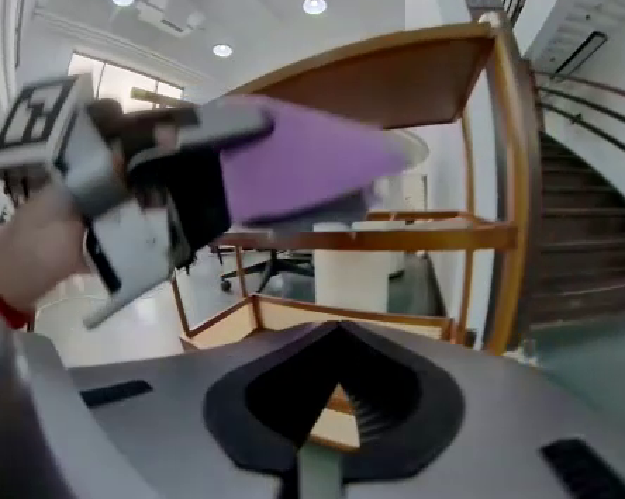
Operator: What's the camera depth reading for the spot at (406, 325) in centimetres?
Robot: 49.3 cm
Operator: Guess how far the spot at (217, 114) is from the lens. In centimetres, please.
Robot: 12.1 cm
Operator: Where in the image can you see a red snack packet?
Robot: not in frame
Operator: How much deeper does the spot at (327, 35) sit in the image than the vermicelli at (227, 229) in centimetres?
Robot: vermicelli not found
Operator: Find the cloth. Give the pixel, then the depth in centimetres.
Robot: (303, 176), 14.2 cm
